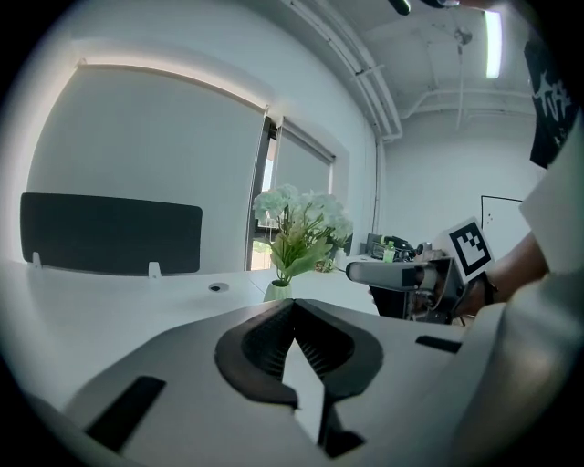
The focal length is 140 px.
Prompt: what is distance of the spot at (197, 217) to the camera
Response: 0.413 metres

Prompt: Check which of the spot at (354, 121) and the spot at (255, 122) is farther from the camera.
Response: the spot at (354, 121)

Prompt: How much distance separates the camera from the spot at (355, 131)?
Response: 1.252 metres

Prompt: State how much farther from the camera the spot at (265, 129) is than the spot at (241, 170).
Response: 0.142 metres

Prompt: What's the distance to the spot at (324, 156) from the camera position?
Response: 1.169 metres

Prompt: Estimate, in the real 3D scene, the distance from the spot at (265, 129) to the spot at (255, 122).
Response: 0.153 metres

